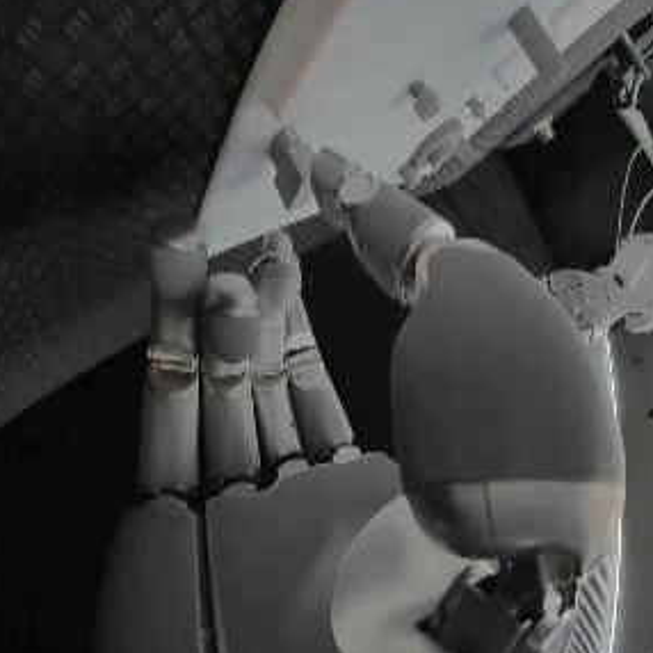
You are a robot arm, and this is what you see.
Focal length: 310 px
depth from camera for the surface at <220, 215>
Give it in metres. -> 0.149 m
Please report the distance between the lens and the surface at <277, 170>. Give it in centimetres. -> 12.5 cm
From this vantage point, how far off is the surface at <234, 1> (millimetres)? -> 63 mm
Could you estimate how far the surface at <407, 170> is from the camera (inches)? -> 11.2 in
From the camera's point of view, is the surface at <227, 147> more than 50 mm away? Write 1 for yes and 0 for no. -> 1
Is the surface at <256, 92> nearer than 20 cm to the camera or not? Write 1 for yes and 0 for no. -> 1
